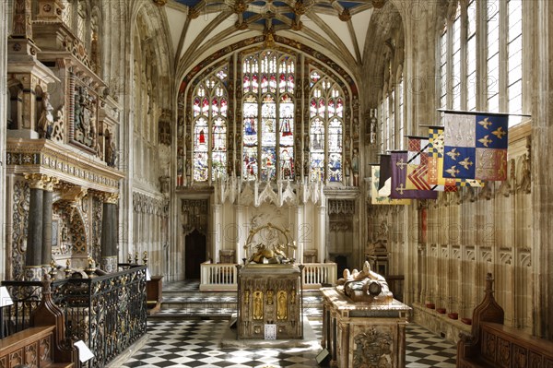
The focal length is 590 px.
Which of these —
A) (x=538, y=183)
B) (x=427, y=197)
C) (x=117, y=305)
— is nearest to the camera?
(x=538, y=183)

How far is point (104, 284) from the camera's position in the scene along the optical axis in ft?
31.4

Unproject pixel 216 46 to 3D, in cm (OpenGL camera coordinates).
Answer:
(-264, 600, -2558)

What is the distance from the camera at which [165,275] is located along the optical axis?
2433cm

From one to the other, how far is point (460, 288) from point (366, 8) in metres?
12.6

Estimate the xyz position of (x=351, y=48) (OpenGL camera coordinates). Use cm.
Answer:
(318, 573, -2477)

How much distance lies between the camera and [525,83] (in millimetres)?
10117

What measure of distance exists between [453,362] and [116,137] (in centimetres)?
1130

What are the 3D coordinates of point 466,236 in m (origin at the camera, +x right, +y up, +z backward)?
(4.20, -1.16, -12.92)

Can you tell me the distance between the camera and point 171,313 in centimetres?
1630

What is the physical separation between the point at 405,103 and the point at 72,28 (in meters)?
9.46

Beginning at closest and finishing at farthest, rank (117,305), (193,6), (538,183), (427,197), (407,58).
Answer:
(538,183) → (117,305) → (427,197) → (407,58) → (193,6)

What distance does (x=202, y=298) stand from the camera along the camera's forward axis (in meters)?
18.5

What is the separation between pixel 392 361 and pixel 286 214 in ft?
53.1

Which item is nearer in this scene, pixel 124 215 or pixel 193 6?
pixel 124 215

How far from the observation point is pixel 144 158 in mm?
21656

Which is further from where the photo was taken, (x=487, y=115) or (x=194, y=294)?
(x=194, y=294)

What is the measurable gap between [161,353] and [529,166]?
24.8ft

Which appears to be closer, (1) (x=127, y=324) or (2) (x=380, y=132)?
(1) (x=127, y=324)

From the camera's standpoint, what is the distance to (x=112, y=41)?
57.2 ft

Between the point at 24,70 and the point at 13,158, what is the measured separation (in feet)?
5.17

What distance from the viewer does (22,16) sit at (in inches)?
408

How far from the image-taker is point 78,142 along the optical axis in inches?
490
